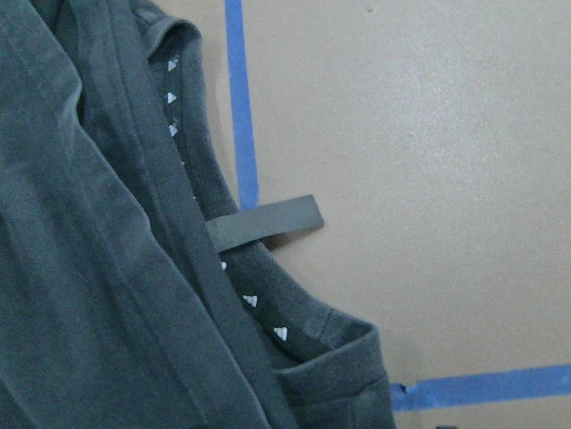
The point at (x=511, y=176) and the point at (x=47, y=14): which of them is farther from the lens?
point at (x=47, y=14)

Which of the two, the point at (x=395, y=82) or the point at (x=300, y=340), is further from the camera?
point at (x=395, y=82)

what depth is the point at (x=372, y=344) at
(Unit: inches)
5.8

Could you estimate how far the point at (x=440, y=351) is from the camera (inches)?
6.2

Camera distance of the point at (x=195, y=216) (inches)?
7.0

How far do you reckon the point at (x=440, y=351) is from the point at (x=511, y=176) (inches)?
3.2

Give the 3D distance separating the point at (x=47, y=14) and the point at (x=395, y=82). (Unit: inches)
8.1

